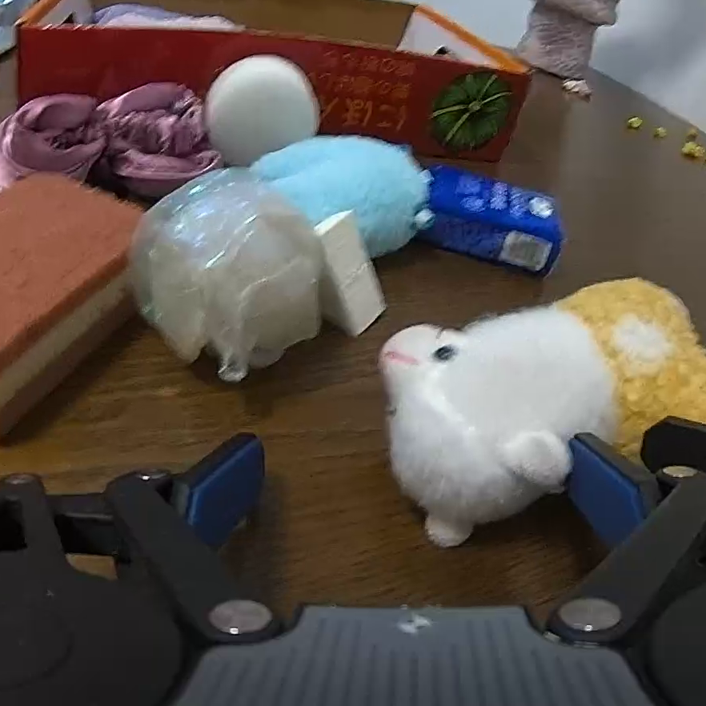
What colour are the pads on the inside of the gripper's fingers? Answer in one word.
Blue
So how long's the blue tissue pack at x=495, y=218 in centimeters? Format: JSON
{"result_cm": 6.8}
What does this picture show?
A robot gripper reaches over a brown wooden table holding a white-and-yellow plush toy, a sponge-like block, a crumpled clear plastic item, a blue pack and an open box.
The blue plush toy at x=344, y=189 — depth in centimeters? Format: JSON
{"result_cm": 26.3}
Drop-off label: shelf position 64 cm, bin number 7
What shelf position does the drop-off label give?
64 cm
How far off is the blue tissue pack at x=495, y=218 from whoever took this picture in centimeters? Format: JSON
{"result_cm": 28.9}
For the red cardboard box at x=339, y=90 and the white block at x=353, y=274, whose distance to the camera is larger? Format: JSON
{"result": "red cardboard box"}
